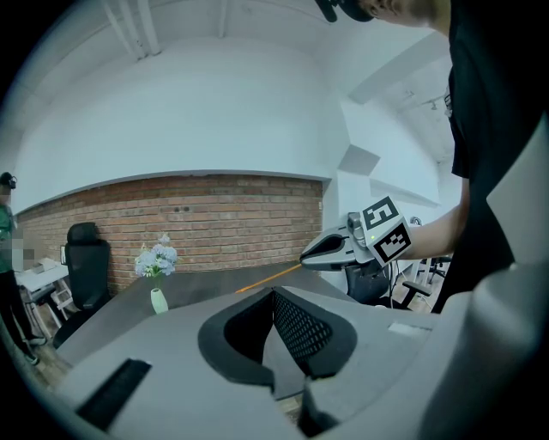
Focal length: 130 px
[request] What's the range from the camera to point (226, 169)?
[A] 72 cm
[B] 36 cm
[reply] A
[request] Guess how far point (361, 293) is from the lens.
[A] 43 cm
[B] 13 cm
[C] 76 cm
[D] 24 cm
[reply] C
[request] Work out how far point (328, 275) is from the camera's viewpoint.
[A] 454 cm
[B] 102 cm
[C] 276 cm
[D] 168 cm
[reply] B
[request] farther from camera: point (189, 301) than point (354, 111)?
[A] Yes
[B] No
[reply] B
